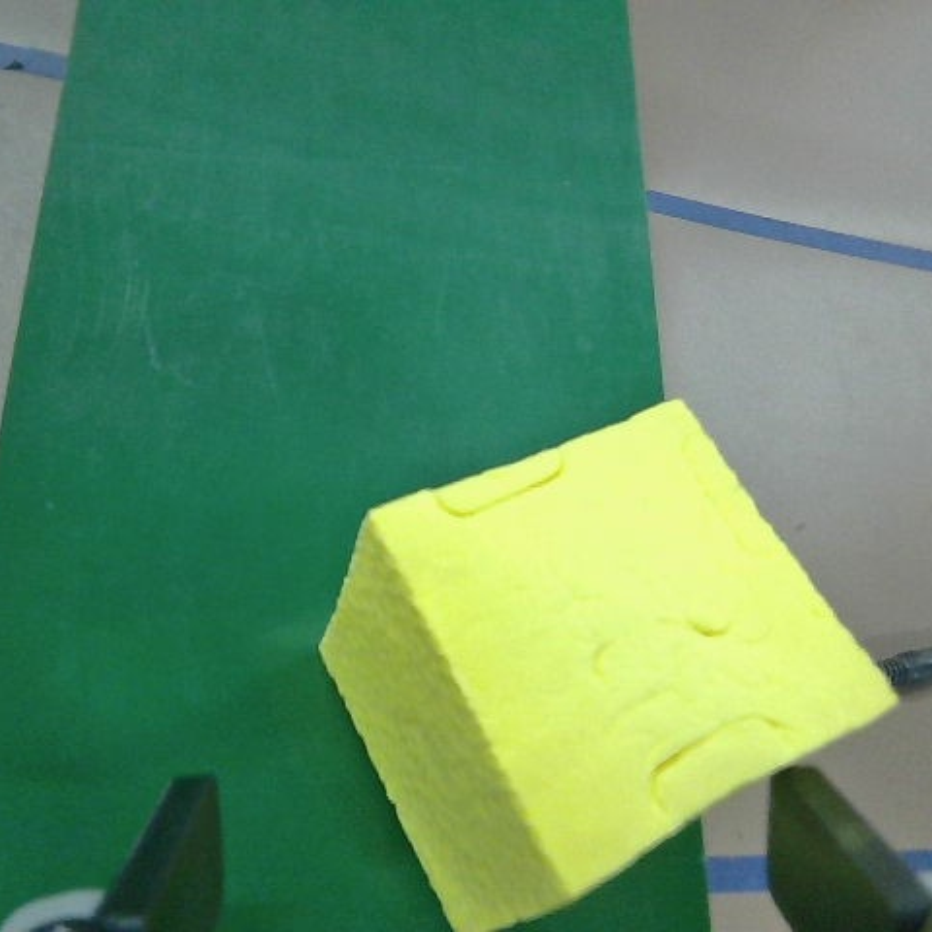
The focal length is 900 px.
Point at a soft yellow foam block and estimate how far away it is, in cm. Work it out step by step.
Location: (579, 641)
Opposite edges: (473, 477), (681, 823)
Size in pixels = √((681 - 473)² + (823 - 477)²) = 404 px
True size ≈ 5.7 cm
Distance from the camera = focal length × true size / size in pixels = 900 × 5.7 / 404 = 12.7 cm
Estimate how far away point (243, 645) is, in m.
0.176
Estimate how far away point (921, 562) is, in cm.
32.5
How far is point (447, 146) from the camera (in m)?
0.232
